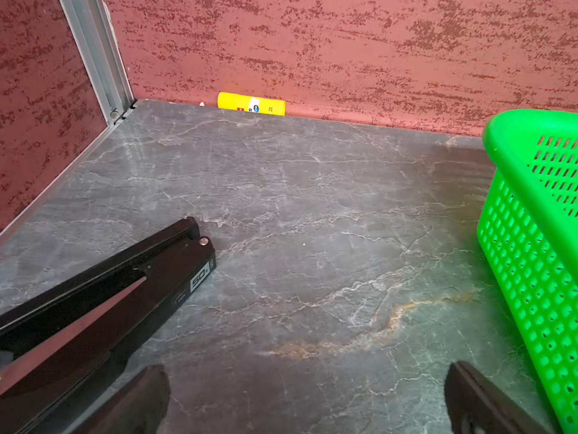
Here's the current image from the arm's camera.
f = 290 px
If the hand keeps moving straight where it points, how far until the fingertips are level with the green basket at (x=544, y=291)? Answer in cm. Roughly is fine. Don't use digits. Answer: seven centimetres
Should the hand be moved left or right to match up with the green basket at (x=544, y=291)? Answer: right
